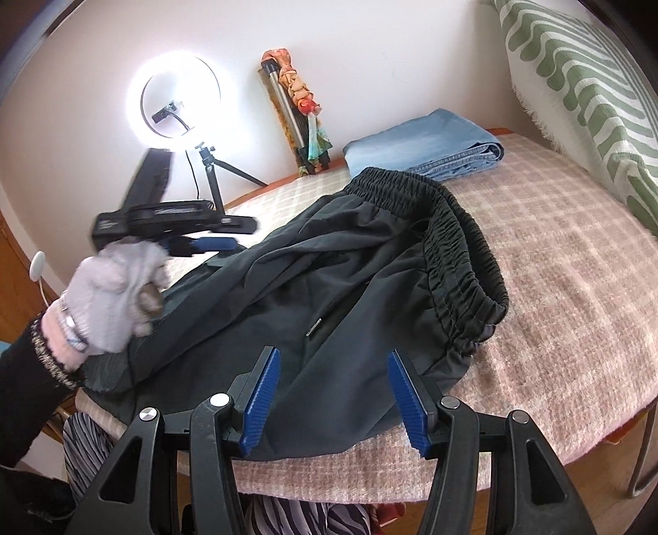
[request] If you measured straight from the folded jeans located at [424, 144] to the small tripod located at [214, 177] with a ruler, what would you get?
Options: 23.2 centimetres | 46.6 centimetres
[reply] 46.6 centimetres
[request] Checking: how far is the folded jeans located at [424, 144] from my camera right now?
Options: 90.7 centimetres | 35.9 centimetres | 22.6 centimetres | 57.1 centimetres
[reply] 35.9 centimetres
[request] what depth is the spot at [133, 389] at
Options: 51.9 centimetres | 24.0 centimetres
[reply] 24.0 centimetres
[request] From the viewpoint of this shot, is the small tripod located at [214, 177] under 30 centimetres away?
Options: Yes | No
[reply] No
[request] Who is nearer to the camera, the spot at [388, 158] or the black pants located at [350, 288]?
Options: the black pants located at [350, 288] | the spot at [388, 158]
[reply] the black pants located at [350, 288]
[request] Tell me if the spot at [368, 273] is farther away than the spot at [476, 159].
Options: No | Yes
[reply] No
